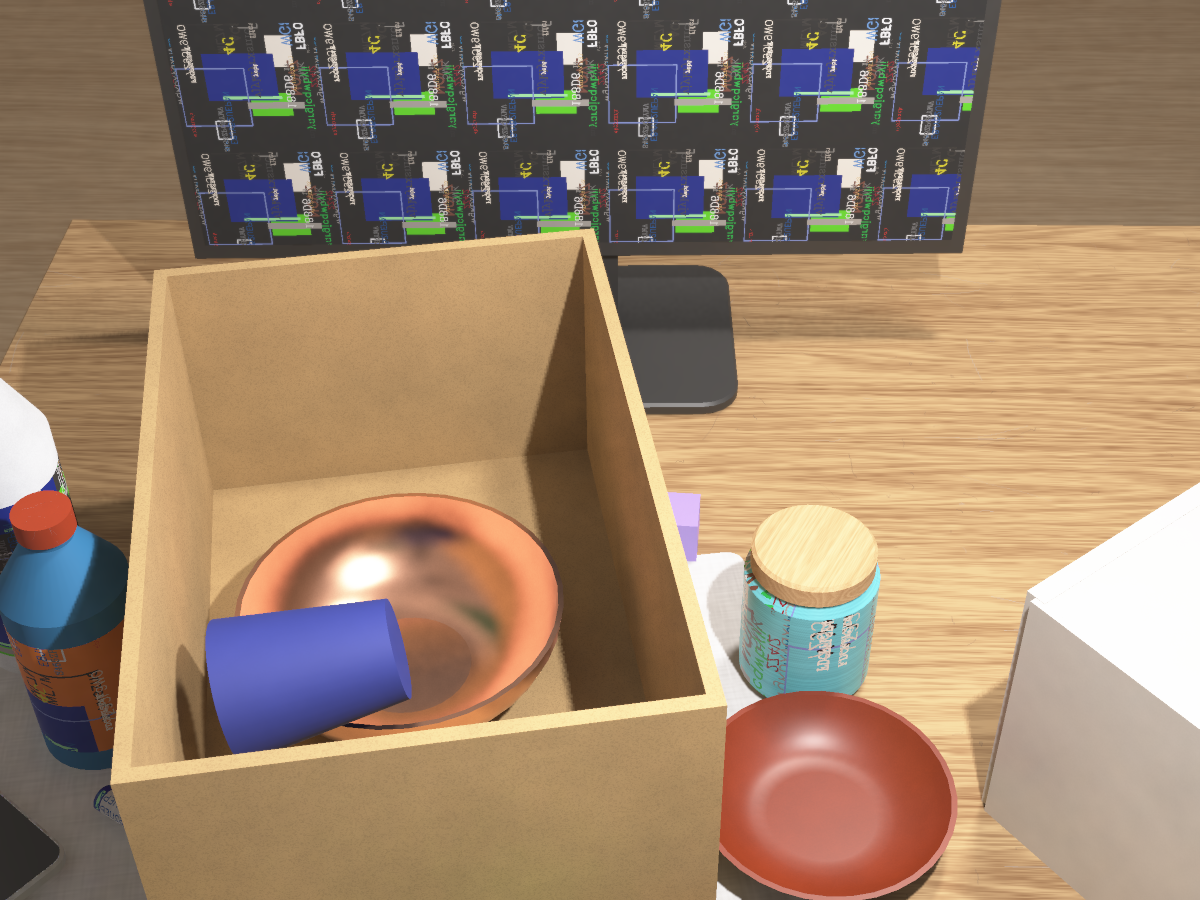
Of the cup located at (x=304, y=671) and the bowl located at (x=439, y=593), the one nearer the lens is the cup.
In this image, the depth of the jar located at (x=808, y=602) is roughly 878 mm.
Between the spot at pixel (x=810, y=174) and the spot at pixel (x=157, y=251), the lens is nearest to the spot at pixel (x=810, y=174).
